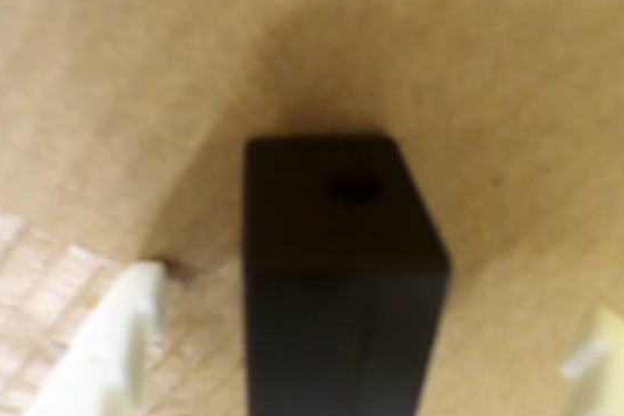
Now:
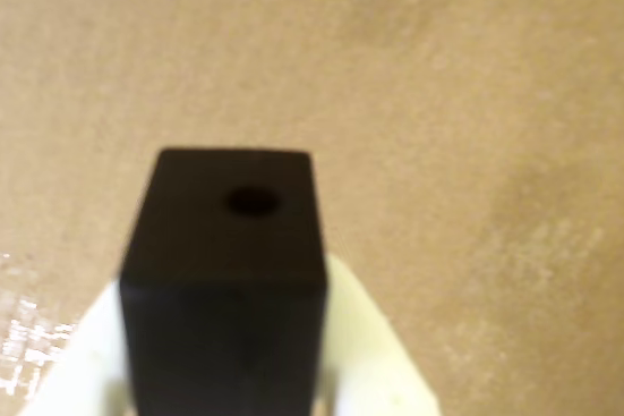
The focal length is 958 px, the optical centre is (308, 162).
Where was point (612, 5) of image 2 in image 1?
out of view
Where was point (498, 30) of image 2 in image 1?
out of view
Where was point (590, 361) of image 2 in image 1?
out of view
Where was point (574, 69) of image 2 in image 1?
out of view
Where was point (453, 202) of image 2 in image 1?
out of view
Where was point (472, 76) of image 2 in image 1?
out of view
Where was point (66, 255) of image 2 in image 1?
hidden
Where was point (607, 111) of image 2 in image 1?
out of view
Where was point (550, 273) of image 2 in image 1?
out of view
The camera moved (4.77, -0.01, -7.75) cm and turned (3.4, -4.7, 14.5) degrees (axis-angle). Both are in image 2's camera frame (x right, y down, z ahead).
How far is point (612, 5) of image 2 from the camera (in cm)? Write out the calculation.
In image 1: out of view, so can't triangulate
Estimated depth ≈ 16.4 cm
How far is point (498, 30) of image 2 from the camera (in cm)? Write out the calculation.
In image 1: out of view, so can't triangulate
Estimated depth ≈ 16.2 cm
